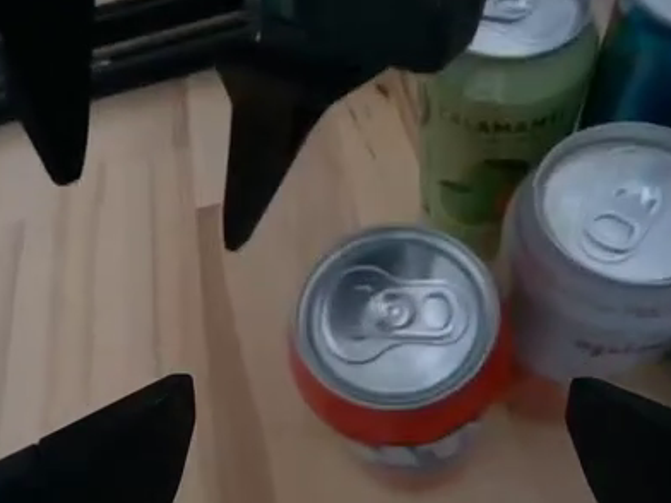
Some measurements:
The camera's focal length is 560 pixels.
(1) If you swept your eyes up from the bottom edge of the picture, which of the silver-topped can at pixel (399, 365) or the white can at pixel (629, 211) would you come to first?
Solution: the silver-topped can
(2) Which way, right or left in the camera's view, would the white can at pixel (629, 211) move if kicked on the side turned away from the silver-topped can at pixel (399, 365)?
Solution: left
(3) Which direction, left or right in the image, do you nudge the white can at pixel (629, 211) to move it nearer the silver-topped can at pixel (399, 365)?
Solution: left
